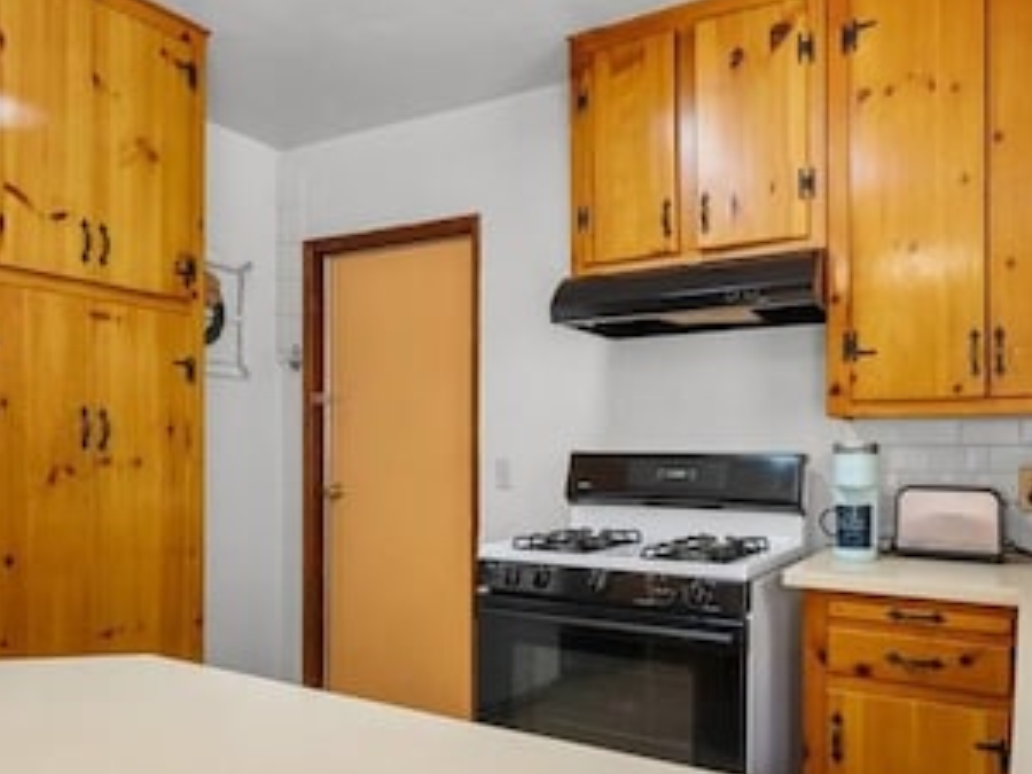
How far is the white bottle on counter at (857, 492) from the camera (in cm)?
239.9
